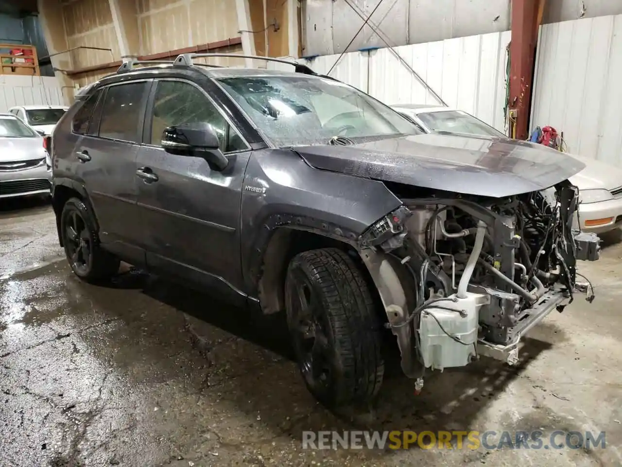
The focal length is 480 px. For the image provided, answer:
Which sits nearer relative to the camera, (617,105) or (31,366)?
(31,366)

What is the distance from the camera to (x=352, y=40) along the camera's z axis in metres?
9.15

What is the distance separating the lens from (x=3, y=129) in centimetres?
857

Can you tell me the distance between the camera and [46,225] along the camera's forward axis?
22.5ft

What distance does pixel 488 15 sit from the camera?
287 inches

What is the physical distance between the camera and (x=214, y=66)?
3.44 meters

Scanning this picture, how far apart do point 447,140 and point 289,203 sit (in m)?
1.11

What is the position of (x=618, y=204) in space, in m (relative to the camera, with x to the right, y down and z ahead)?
(3.01, -0.28, 4.70)

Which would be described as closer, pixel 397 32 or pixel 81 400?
pixel 81 400

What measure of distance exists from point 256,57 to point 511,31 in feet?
14.8

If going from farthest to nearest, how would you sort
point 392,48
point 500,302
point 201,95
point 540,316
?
point 392,48 → point 201,95 → point 540,316 → point 500,302

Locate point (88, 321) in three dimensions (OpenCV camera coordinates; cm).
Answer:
(-166, 66, 359)

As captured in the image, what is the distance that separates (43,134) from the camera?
29.1ft

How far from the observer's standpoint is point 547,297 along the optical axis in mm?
2574

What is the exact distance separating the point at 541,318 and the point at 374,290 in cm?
87

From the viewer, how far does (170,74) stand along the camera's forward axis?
3127mm

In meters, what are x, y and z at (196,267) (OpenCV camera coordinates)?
(-0.70, 0.21, 2.95)

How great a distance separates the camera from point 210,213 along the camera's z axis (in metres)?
2.71

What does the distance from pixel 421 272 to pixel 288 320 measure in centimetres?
81

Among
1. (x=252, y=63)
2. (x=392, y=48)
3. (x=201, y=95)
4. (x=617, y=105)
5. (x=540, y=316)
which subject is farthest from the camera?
(x=252, y=63)

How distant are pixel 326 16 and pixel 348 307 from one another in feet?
28.3

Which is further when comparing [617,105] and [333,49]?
[333,49]

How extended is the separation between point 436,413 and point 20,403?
7.22 feet
